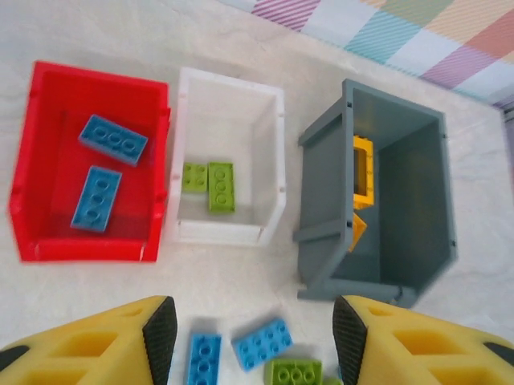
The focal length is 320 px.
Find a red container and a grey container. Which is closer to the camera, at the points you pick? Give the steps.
Red container: pixel (36, 160), depth ~ 27.6 cm
Grey container: pixel (321, 193), depth ~ 37.7 cm
Comparison: 27.6 < 37.7
Closer to the camera: red container
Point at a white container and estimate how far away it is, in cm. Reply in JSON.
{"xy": [277, 160], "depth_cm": 34.8}
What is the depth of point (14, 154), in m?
0.33
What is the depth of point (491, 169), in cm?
59.5
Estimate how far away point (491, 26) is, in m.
0.49
